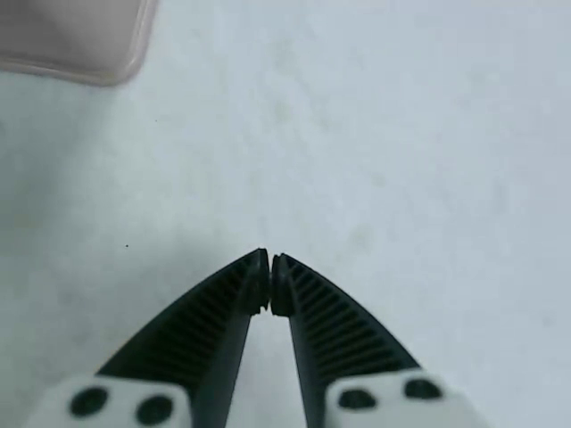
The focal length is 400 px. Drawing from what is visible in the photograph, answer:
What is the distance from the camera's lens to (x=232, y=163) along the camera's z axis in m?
0.181

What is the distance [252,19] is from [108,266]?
0.130m

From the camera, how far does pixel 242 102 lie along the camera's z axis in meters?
0.185

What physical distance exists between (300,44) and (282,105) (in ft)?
0.100

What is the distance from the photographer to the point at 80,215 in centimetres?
18.2

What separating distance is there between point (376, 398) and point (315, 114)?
133mm

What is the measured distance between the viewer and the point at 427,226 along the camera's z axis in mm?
174

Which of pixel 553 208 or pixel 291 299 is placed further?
pixel 553 208

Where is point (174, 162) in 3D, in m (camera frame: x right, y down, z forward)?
(-0.048, -0.021, 0.183)

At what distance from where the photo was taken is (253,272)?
0.121 meters

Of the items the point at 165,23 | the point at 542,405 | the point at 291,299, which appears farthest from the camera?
the point at 165,23

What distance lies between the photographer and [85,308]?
0.176m

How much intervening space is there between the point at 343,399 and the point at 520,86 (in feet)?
0.547

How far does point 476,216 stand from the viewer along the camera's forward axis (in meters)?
0.173

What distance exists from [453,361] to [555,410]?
45 mm

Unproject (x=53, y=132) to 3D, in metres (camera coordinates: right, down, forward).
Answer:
(-0.104, -0.035, 0.187)

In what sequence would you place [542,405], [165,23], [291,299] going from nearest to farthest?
1. [291,299]
2. [542,405]
3. [165,23]

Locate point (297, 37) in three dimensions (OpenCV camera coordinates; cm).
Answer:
(0.8, -7.9, 18.8)

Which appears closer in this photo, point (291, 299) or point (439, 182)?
point (291, 299)

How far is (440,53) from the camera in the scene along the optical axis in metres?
0.183

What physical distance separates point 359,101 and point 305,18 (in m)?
0.047

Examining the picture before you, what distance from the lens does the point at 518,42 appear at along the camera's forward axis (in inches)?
7.17

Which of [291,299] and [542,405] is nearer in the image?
[291,299]
